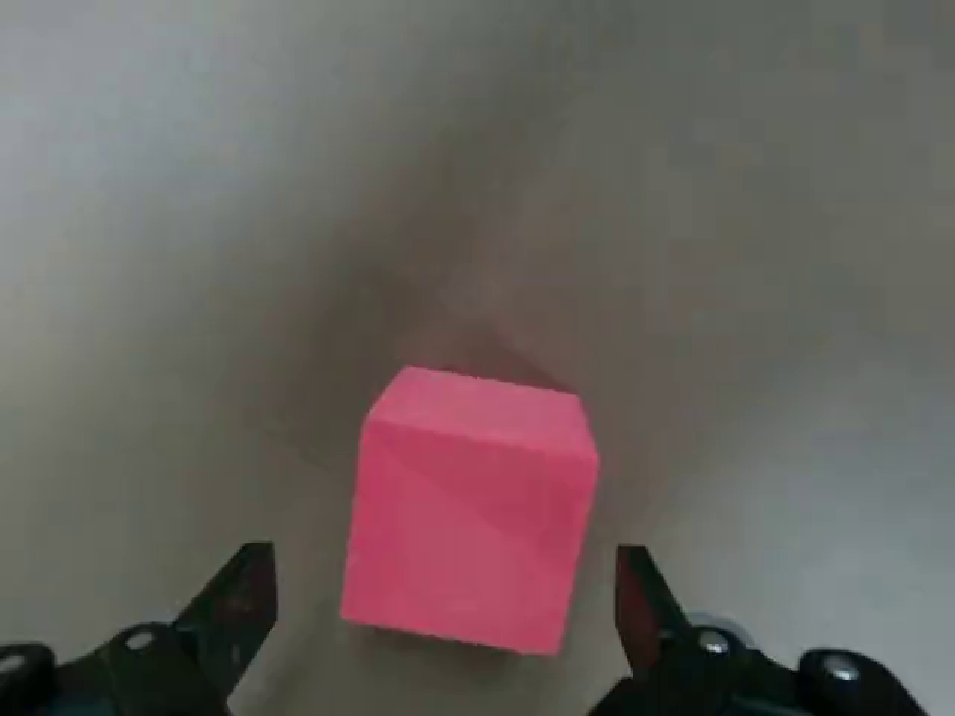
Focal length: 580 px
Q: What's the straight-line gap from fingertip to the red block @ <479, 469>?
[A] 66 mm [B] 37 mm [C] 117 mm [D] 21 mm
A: [B]
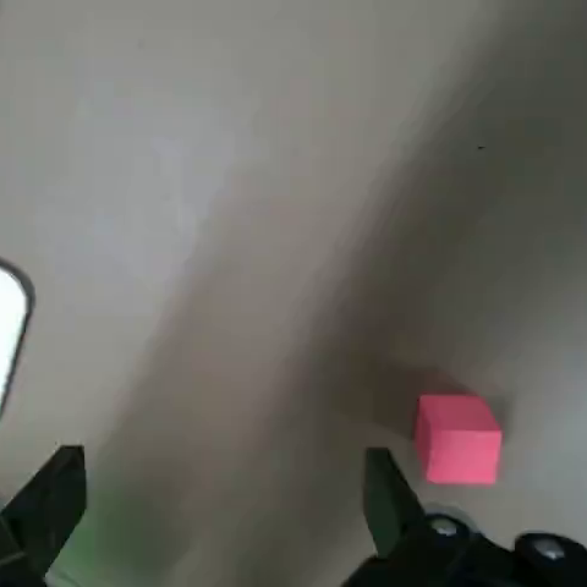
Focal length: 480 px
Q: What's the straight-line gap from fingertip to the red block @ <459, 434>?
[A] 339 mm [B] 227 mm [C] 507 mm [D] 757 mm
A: [A]
